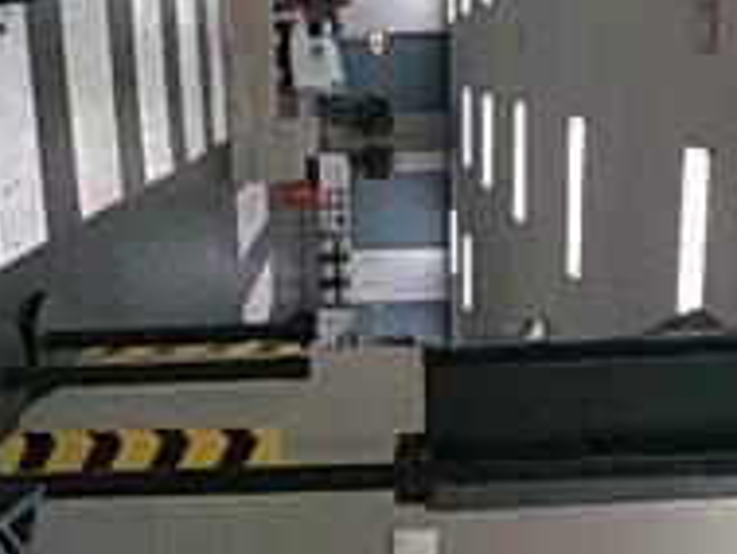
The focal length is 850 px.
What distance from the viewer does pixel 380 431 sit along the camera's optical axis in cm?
241.7

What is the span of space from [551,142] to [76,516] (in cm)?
574.6

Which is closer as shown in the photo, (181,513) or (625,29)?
(181,513)

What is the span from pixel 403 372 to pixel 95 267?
1.314 m

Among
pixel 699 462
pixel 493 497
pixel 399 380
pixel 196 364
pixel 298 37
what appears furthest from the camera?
pixel 298 37

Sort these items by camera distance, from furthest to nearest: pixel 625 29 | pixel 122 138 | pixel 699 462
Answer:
pixel 625 29, pixel 122 138, pixel 699 462

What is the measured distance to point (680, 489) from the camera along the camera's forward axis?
1.717 metres

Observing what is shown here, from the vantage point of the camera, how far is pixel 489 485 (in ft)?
5.507

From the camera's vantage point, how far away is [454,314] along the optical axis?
14.277 metres

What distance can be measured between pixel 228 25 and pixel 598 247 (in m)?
3.249

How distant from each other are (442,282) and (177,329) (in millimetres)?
11779

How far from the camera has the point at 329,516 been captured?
2416mm

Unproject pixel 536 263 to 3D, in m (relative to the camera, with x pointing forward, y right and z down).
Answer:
(7.971, 1.566, -0.133)

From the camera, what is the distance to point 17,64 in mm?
2549

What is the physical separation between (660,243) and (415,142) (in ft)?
31.116

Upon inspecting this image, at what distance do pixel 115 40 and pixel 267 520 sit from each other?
7.172 ft

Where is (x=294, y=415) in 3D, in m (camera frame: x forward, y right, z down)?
(2.497, -0.218, 0.403)

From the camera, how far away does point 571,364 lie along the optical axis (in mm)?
1633

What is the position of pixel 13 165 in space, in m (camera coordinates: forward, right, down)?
(2.524, -1.071, -0.336)

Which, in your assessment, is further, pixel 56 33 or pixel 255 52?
pixel 255 52

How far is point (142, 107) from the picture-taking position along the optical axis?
3965 mm

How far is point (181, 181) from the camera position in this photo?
4763mm

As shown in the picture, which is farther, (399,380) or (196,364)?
(399,380)
